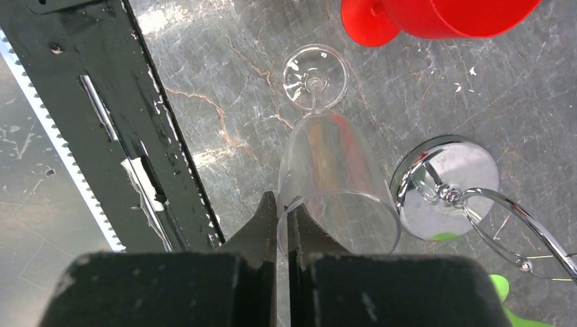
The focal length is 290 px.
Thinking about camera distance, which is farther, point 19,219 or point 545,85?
point 545,85

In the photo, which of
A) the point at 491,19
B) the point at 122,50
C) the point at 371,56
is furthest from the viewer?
the point at 371,56

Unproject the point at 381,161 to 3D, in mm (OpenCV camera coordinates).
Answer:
(119, -3, 372)

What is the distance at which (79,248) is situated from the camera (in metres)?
0.355

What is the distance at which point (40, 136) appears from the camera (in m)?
0.309

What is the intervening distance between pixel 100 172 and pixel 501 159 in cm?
50.2

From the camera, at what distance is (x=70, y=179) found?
12.89 inches

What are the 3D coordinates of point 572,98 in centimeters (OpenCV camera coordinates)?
(36.8, -8.5, 37.7)

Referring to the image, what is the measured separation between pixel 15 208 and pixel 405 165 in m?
0.459

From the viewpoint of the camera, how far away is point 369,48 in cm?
32.6

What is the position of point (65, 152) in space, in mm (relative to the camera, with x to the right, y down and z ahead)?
(-241, -13, 318)

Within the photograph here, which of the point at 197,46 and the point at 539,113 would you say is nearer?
the point at 197,46

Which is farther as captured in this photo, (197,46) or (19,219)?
(19,219)

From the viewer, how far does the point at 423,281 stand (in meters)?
0.032

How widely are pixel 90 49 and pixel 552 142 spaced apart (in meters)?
0.570

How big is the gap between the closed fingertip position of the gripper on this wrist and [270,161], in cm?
20.6

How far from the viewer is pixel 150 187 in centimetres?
34.4

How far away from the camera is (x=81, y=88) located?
0.983 ft

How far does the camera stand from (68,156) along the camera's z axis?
1.048 feet

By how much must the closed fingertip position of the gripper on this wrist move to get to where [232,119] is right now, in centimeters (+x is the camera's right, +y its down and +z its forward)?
(-6.0, -6.7, 18.3)

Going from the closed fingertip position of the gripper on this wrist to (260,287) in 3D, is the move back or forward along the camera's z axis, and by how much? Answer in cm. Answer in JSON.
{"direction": "back", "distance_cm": 10.1}

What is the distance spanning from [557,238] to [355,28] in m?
0.450

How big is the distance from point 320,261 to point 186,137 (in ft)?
1.057

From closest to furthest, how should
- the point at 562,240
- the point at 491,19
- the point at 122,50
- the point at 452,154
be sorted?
the point at 491,19, the point at 122,50, the point at 452,154, the point at 562,240

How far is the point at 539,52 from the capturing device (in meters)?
0.352

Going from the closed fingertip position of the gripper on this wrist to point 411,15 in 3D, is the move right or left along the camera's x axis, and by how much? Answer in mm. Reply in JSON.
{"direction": "right", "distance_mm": 83}

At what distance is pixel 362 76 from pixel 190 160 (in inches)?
8.69
